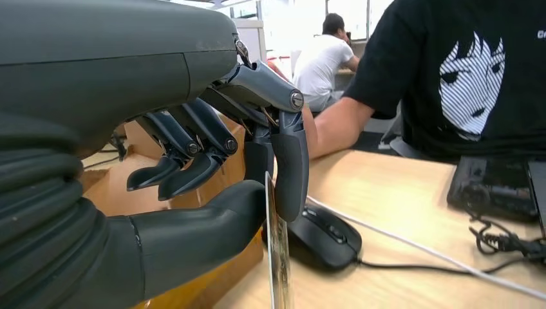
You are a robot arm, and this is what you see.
Which one's nearer, the point at (136, 152) or the point at (331, 142)?
Answer:
the point at (136, 152)
I want to know how far the point at (136, 152) is from the point at (331, 142). A rough figure will do.
Answer:
roughly 33 cm
How far from the camera would you say the point at (262, 283) is? A rough figure will do.
Answer:
roughly 26 cm
